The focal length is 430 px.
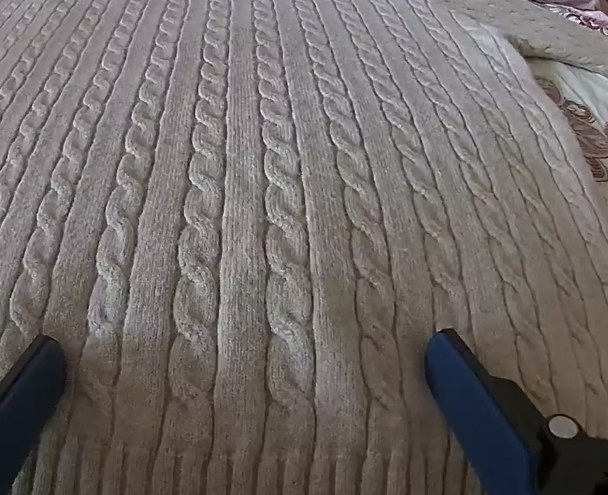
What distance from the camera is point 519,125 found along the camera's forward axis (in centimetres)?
18.0

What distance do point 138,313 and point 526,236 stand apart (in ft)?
0.429

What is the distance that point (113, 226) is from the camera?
0.421 feet

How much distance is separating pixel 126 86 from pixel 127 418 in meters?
0.148

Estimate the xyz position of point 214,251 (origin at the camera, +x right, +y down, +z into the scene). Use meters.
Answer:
(-0.026, 0.001, 0.126)

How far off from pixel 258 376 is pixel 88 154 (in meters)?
0.106

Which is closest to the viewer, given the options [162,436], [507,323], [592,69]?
[162,436]

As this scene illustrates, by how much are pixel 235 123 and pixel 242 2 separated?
13.5 cm

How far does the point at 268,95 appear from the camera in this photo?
0.587 feet

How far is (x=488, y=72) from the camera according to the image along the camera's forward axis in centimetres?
21.0

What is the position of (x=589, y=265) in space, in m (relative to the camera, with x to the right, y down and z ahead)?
(0.108, 0.009, 0.137)

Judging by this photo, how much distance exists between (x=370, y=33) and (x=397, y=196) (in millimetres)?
134

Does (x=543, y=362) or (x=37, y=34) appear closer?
(x=543, y=362)

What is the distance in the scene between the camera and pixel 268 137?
0.159 meters

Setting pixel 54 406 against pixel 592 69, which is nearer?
pixel 54 406

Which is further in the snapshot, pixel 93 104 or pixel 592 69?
pixel 592 69

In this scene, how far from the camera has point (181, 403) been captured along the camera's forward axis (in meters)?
0.101

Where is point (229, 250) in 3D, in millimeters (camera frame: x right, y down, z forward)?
(-22, 1, 127)

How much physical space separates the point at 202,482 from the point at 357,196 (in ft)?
0.326

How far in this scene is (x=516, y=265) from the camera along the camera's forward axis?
134mm

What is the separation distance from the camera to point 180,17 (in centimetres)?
22.8

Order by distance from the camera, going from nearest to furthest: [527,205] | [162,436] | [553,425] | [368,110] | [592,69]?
[553,425] < [162,436] < [527,205] < [368,110] < [592,69]

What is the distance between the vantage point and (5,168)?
0.139m
